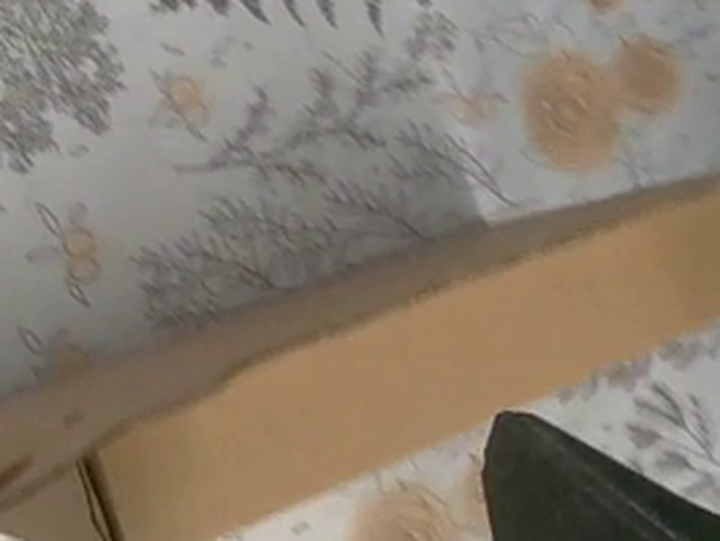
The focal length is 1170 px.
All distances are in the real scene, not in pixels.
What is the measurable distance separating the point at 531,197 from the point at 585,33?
70mm

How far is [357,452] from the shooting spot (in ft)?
0.763

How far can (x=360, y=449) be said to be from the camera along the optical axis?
9.18 inches

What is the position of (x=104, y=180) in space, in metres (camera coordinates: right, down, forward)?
(-0.079, -0.027, 0.352)

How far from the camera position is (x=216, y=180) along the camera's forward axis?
1.216 feet

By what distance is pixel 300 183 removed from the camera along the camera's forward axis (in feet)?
1.268

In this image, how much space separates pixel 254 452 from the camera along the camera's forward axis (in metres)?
0.219

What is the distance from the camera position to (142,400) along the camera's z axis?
23.3 centimetres

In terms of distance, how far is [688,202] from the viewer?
0.283 m

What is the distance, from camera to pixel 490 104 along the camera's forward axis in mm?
430

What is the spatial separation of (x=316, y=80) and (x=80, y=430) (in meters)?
0.198

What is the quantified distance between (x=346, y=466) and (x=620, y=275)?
0.081 meters

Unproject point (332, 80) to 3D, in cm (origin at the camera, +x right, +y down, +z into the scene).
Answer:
(-1.1, -6.4, 39.8)

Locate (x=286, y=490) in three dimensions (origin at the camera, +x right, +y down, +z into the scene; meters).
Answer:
(-0.015, 0.042, 0.223)

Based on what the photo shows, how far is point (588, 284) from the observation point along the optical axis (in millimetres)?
266
